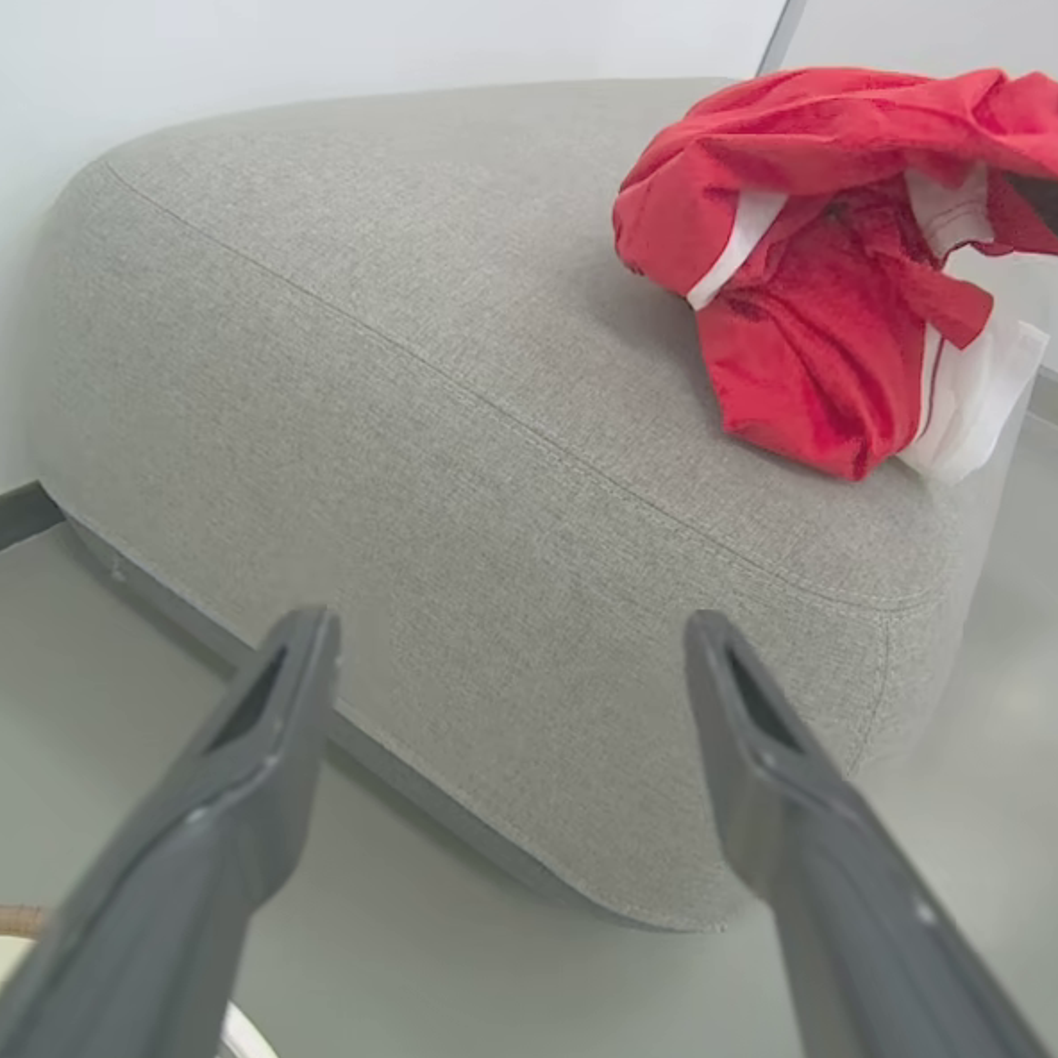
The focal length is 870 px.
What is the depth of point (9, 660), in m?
0.599
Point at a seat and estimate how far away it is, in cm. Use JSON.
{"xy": [390, 331], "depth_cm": 41.7}
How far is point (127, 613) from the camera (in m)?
0.656
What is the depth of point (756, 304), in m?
0.389
